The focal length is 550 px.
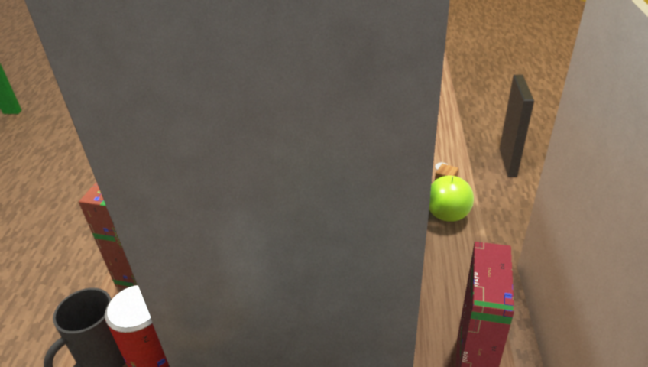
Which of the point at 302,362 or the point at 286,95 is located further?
the point at 302,362

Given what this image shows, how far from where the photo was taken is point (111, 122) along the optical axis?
16.50 inches

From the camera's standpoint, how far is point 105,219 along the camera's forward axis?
706mm

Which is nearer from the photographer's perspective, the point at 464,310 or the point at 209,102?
the point at 209,102

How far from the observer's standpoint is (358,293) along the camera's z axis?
505mm

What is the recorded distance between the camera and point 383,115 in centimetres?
38.0

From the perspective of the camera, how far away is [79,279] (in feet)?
6.115

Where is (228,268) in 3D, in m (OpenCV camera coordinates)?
(-0.089, 0.079, 0.509)

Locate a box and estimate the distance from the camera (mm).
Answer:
(486,306), 524 mm

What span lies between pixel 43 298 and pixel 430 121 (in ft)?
5.890

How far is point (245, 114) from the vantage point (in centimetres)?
39.6

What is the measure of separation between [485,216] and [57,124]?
204.1cm

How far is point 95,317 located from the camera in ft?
2.330

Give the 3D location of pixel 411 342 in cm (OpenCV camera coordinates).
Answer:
(8.6, 15.7, 54.0)

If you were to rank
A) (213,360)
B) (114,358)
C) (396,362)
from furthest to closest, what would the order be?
(114,358)
(213,360)
(396,362)

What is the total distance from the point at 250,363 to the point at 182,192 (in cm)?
24.8

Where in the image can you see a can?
(134,330)

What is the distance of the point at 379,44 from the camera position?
0.348 meters

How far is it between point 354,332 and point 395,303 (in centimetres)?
6.4
